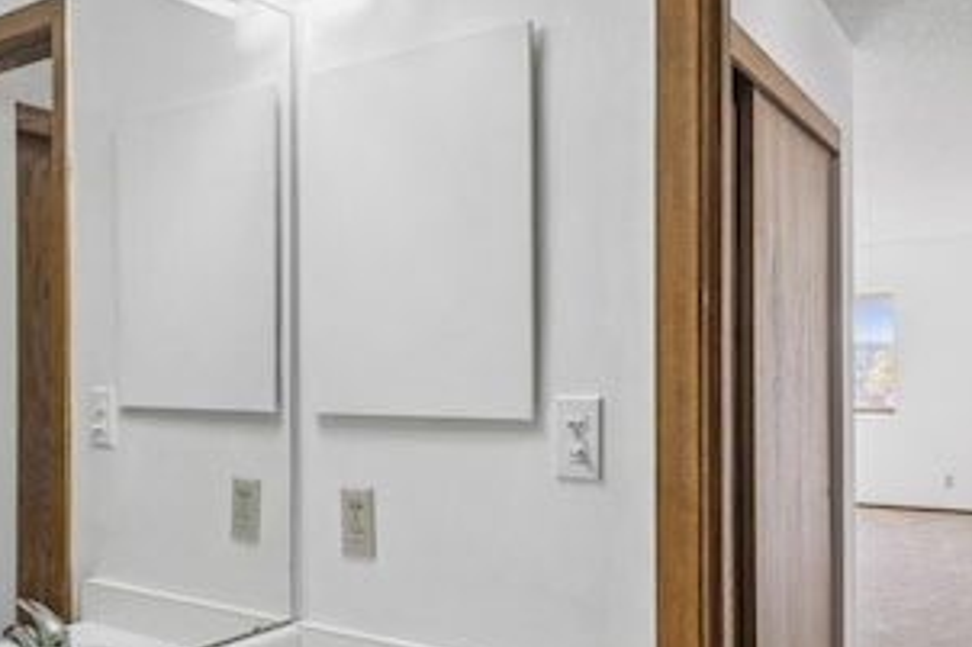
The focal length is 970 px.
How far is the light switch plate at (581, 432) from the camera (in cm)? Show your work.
Edge pixels: (579, 393), (579, 483)
True size ≈ 12.0 cm
Size in pixels = 483 - 393 = 90 px
Depth = focal length * true size / size in pixels = 970 * 12.0 / 90 = 129.3 cm
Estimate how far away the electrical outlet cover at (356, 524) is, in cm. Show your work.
Edge pixels: (357, 488), (359, 560)
True size ≈ 11.4 cm
Size in pixels = sqrt((359 - 357)^2 + (560 - 488)^2) = 72 px
Depth = focal length * true size / size in pixels = 970 * 11.4 / 72 = 153.6 cm
